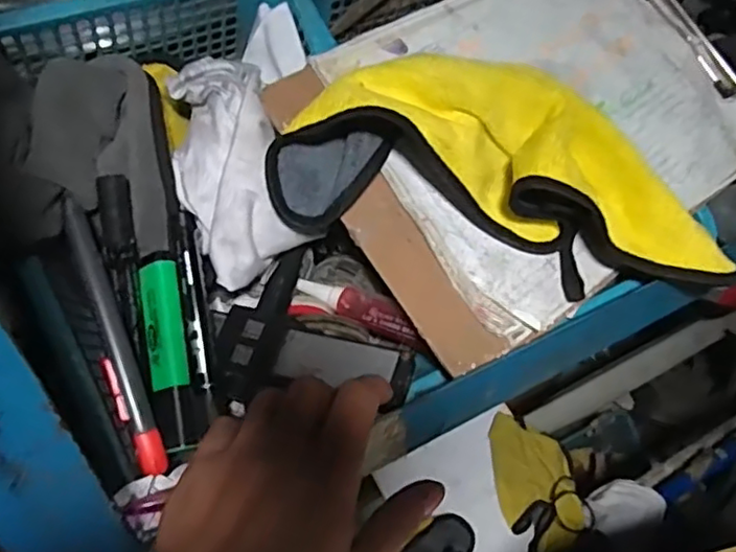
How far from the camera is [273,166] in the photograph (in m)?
0.39

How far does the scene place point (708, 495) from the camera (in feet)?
5.11

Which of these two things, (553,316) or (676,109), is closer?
(553,316)

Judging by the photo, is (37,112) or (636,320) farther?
(636,320)

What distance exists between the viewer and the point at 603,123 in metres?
0.41

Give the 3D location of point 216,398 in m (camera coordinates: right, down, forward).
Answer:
(-0.090, 0.073, 0.397)

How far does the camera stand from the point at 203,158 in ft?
1.28

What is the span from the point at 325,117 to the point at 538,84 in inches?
5.43

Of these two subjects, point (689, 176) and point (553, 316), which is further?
point (689, 176)

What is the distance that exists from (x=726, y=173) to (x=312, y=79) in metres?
0.32

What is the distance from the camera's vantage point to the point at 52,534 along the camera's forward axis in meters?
0.27

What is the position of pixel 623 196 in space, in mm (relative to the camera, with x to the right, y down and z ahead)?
(165, -51, 425)

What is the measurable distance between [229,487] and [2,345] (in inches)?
5.07

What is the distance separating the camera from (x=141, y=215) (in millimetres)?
397

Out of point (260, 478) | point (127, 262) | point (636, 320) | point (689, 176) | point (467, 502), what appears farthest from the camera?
point (467, 502)

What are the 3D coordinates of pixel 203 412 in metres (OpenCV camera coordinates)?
(-0.094, 0.078, 0.383)

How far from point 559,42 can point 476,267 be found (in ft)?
0.67

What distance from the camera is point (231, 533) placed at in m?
0.28

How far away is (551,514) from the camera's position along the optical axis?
2.917 ft

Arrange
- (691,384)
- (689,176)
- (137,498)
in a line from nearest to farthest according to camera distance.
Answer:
(137,498) → (689,176) → (691,384)

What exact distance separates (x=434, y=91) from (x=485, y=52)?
4.41 inches

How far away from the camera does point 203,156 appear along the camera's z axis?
0.39m

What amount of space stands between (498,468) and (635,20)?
63.4cm
